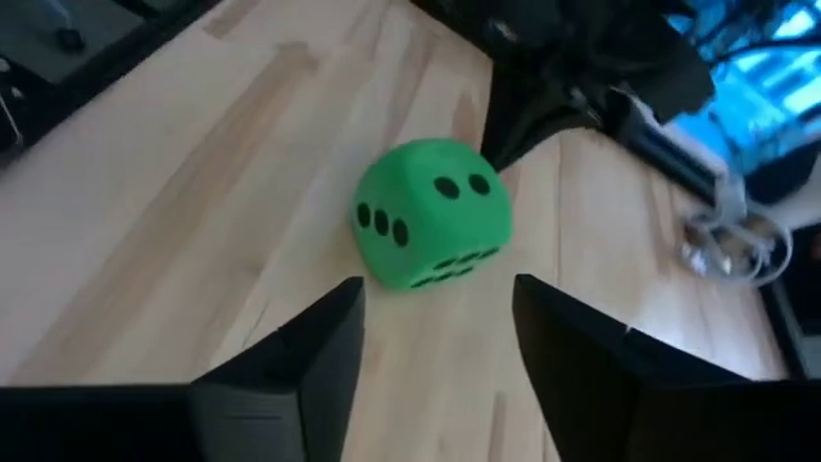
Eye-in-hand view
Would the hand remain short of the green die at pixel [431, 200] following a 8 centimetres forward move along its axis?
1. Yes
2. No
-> 1
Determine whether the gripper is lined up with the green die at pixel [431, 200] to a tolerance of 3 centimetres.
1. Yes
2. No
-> 1
